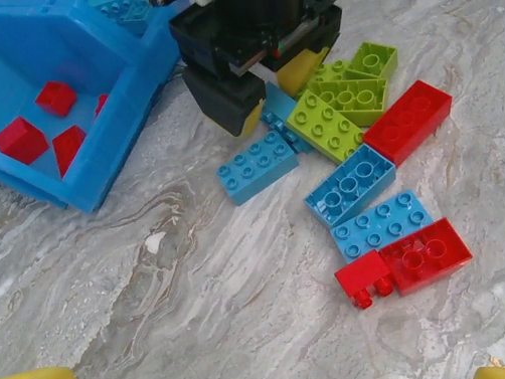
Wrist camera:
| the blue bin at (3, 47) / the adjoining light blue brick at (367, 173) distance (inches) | 17 |
